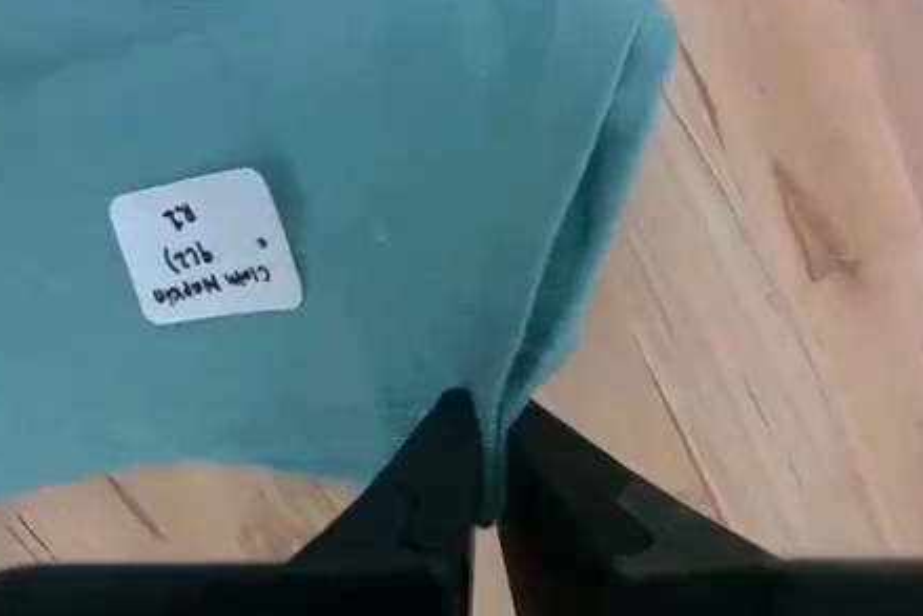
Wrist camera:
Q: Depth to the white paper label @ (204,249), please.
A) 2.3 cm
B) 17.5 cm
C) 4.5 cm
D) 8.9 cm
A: B) 17.5 cm
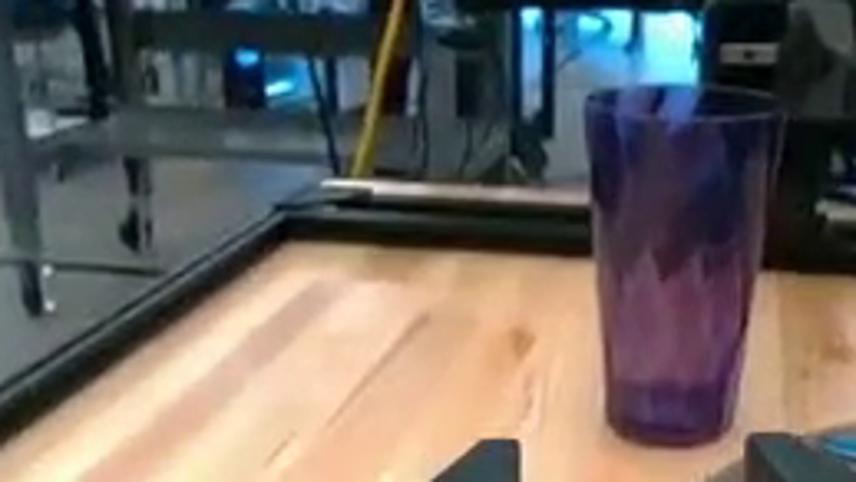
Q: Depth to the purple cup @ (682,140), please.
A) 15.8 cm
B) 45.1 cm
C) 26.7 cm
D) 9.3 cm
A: B) 45.1 cm
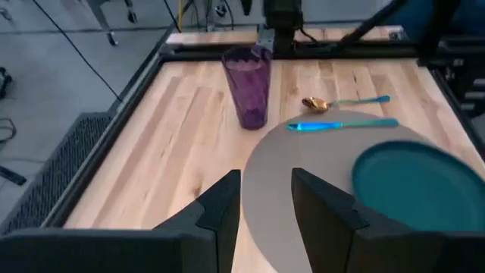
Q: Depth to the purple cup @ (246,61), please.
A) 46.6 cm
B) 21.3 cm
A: A) 46.6 cm
